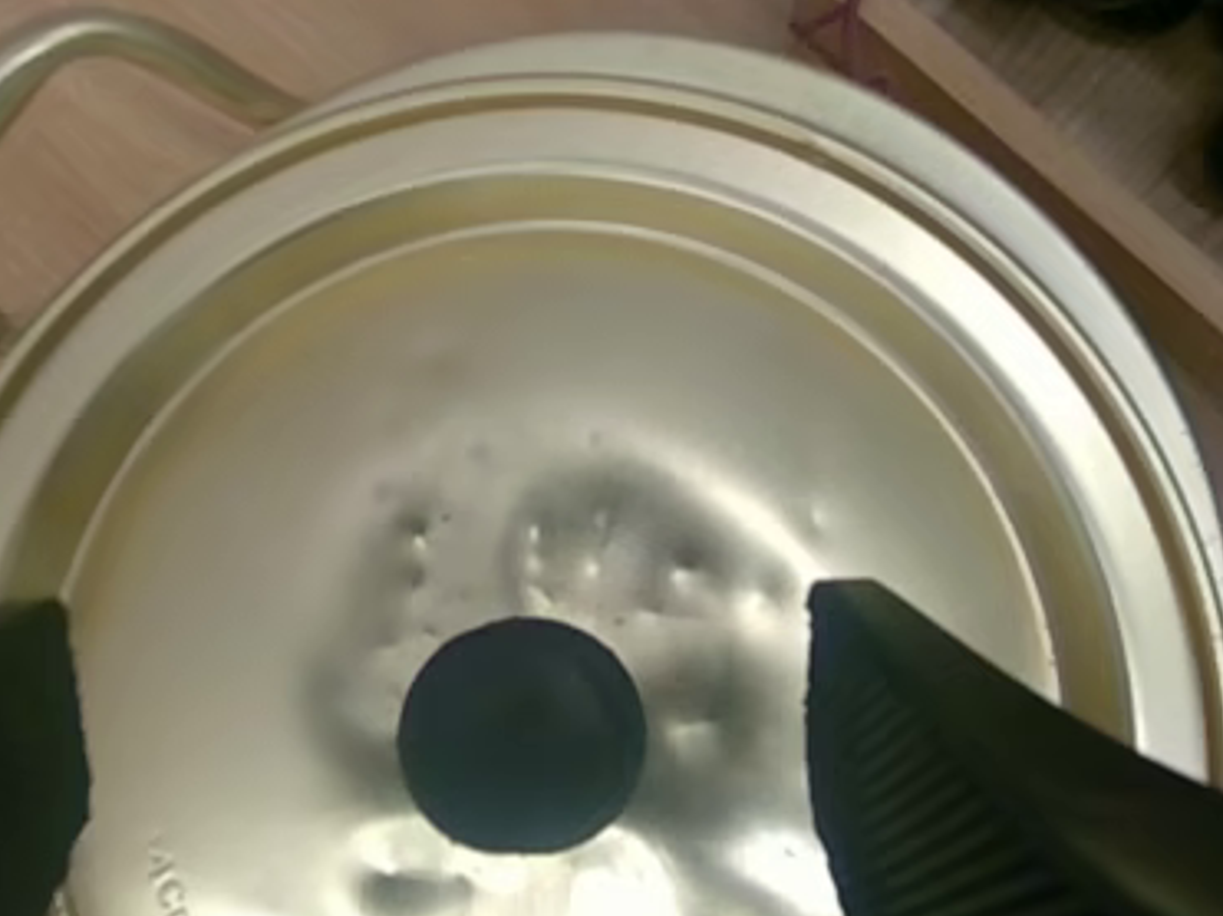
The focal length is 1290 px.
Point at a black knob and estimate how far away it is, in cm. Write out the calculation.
Location: (522, 736)
Endpoints: (522, 617), (522, 855)
Apparent size = 855 − 617 = 238 px
True size ≈ 2.5 cm
Distance from the camera = focal length × true size ÷ apparent size = 1290 × 2.5 ÷ 238 = 13.6 cm
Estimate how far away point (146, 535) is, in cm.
17.4
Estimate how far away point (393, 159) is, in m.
0.176
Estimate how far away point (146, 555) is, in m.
0.174
